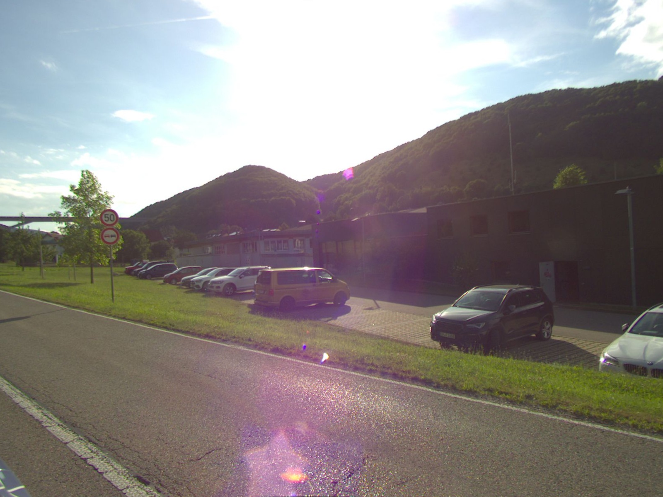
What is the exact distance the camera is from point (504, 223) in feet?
79.1

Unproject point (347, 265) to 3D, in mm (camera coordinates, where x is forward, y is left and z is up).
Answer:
(33190, -1259, -1318)

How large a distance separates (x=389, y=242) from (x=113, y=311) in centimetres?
2159

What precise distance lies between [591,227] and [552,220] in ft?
6.15

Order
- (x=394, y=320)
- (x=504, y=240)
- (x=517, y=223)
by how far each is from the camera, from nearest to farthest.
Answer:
(x=394, y=320), (x=504, y=240), (x=517, y=223)

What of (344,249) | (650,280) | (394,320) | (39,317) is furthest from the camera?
(344,249)

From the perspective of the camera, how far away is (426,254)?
2887cm

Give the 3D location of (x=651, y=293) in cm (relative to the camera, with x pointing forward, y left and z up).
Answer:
(1885, -1396, -193)

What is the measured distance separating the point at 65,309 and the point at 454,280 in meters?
19.7

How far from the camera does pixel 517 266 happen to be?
77.6 feet

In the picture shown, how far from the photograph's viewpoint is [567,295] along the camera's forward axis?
22388 millimetres

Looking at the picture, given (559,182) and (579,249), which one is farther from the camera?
(559,182)

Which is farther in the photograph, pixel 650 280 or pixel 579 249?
pixel 579 249

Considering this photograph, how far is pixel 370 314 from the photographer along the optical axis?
60.8ft

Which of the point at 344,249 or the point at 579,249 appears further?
the point at 344,249

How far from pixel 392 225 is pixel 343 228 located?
580 centimetres

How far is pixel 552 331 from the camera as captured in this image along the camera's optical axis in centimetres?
1273

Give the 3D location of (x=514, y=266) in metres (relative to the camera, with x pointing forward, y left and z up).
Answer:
(23.80, -10.26, -0.97)

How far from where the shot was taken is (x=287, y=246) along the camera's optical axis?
58431 millimetres

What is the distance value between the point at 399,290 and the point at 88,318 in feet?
66.4

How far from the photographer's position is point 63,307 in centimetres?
1245

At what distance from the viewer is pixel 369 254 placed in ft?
98.0

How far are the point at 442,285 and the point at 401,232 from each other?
5804mm
